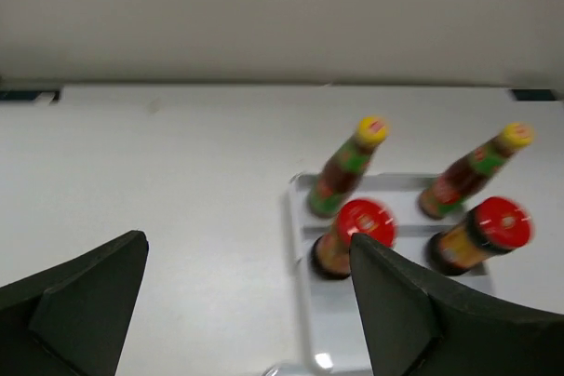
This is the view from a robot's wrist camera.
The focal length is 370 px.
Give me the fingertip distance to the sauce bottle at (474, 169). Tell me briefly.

Close to 432 mm.

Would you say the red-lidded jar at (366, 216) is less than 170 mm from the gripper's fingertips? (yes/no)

no

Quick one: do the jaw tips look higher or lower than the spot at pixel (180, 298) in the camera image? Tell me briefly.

In the camera image, the jaw tips appear higher than the spot at pixel (180, 298).

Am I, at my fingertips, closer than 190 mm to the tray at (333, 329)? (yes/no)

no

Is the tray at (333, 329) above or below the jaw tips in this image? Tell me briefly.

The tray at (333, 329) appears below the jaw tips in the image.

